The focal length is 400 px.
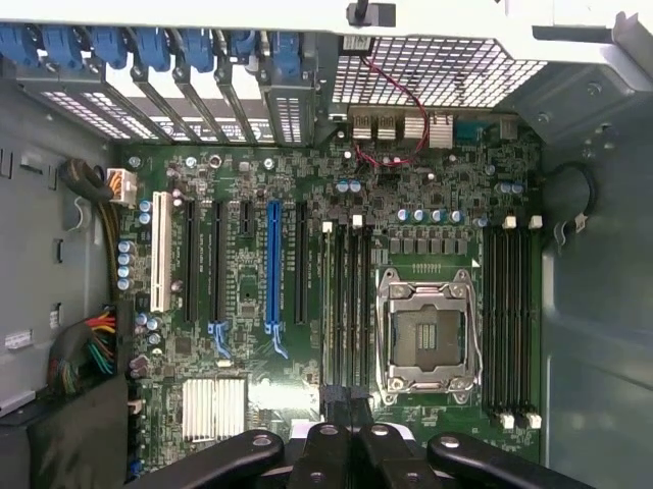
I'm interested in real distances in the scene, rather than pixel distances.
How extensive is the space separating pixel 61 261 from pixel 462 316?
28.0 centimetres

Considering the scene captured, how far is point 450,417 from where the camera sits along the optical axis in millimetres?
310

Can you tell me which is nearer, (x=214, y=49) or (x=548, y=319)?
(x=214, y=49)

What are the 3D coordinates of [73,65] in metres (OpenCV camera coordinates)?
(-0.121, -0.088, 0.191)

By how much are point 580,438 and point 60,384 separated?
333mm

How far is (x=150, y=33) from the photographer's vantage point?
18.0 cm

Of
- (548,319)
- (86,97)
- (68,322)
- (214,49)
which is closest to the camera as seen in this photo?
(214,49)

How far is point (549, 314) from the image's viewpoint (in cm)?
31.0

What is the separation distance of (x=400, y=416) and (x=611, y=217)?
20.0 cm

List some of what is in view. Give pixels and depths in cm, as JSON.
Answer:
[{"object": "open socket", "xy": [427, 330], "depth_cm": 30.8}]

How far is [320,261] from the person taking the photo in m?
0.308

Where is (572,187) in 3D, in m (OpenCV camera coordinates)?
(0.174, -0.043, 0.280)

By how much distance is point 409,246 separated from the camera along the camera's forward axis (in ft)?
1.004

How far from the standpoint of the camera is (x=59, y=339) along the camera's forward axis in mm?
236

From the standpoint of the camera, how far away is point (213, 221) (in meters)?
0.300

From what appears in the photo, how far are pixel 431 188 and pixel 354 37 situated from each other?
0.553 feet

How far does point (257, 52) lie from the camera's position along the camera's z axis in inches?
7.70

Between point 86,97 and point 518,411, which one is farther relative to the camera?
point 518,411
